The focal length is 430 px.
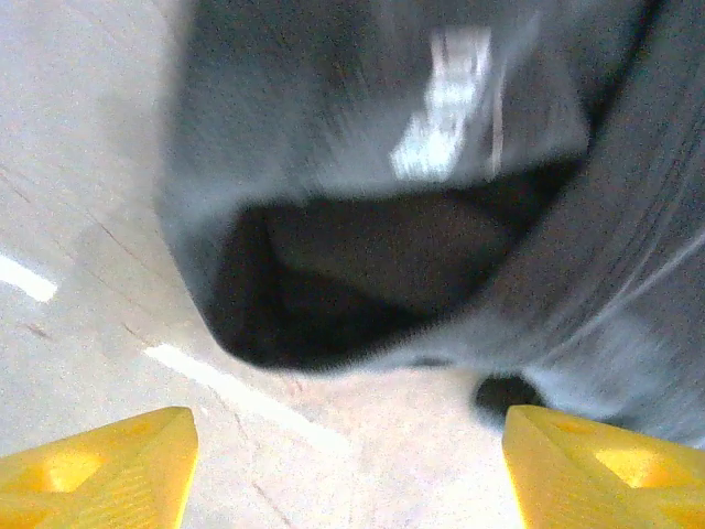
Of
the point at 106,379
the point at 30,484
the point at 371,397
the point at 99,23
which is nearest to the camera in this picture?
the point at 30,484

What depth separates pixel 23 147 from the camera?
100 mm

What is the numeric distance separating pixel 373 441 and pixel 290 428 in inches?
1.31

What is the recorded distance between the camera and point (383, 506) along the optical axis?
0.550 ft

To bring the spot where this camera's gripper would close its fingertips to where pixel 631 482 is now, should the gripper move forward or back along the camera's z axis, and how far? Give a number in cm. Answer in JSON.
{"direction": "back", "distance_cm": 2.1}

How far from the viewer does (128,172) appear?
109mm

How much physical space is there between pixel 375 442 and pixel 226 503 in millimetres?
55

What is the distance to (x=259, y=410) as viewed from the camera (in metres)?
0.139

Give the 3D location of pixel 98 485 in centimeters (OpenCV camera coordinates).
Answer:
(-3.5, 3.1, 6.1)

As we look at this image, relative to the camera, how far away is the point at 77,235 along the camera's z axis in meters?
0.109

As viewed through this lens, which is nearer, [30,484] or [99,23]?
[30,484]

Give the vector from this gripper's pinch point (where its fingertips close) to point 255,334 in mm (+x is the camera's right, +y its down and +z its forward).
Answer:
(-25, -17, 23)

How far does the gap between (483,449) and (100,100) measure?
0.589 feet

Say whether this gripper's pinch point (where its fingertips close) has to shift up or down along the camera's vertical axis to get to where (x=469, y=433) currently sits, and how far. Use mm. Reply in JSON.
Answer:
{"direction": "down", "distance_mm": 32}

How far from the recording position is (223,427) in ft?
0.446

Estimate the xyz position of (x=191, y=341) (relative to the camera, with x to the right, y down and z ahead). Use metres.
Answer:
(-0.045, 0.022, 0.126)

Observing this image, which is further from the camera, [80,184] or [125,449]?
[80,184]

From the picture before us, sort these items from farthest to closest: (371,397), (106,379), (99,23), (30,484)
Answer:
(371,397) > (106,379) > (99,23) > (30,484)

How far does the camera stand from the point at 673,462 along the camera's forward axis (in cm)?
6.7

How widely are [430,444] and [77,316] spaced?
0.424 ft

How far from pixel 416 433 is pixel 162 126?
0.441ft

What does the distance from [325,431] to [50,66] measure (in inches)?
5.12

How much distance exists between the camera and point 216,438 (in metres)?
0.136

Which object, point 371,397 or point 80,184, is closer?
point 80,184

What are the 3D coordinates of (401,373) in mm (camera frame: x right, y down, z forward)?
(20, 38, 153)

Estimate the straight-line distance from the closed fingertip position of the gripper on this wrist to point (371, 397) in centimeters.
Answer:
6.1

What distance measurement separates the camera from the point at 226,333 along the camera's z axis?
0.113m
